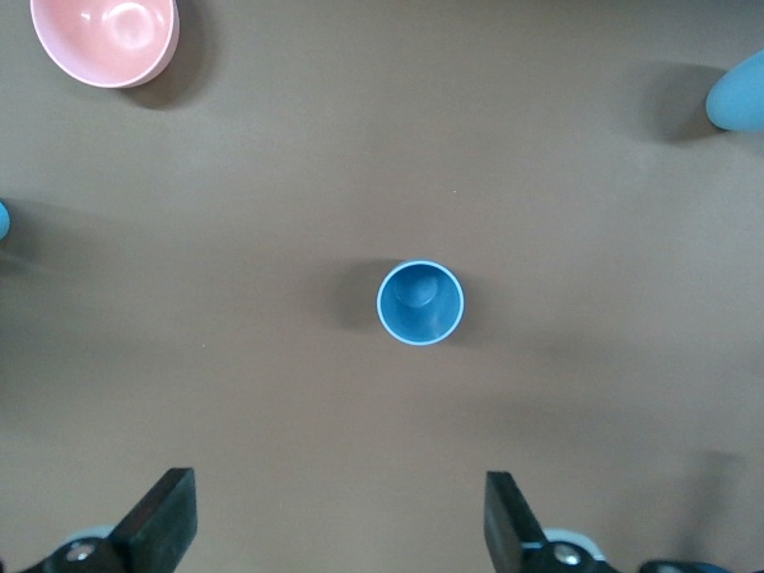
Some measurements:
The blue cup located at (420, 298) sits 399 millimetres from the gripper's fingertips.
